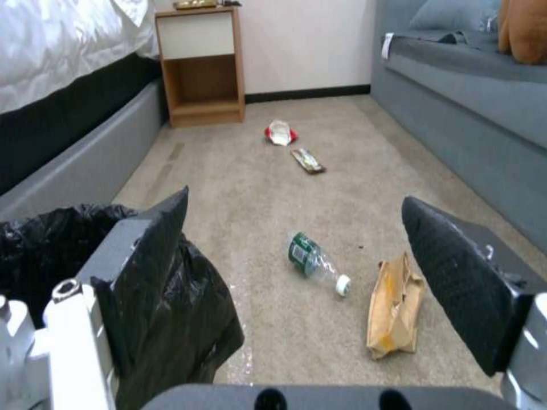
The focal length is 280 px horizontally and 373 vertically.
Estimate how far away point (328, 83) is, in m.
1.823
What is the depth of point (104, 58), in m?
0.974
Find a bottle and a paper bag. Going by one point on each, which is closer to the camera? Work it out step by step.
Bottle: at (310, 259), depth ≈ 63.3 cm
Paper bag: at (396, 300), depth ≈ 51.5 cm
Comparison: 51.5 < 63.3
Closer to the camera: paper bag
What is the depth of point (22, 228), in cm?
33.1
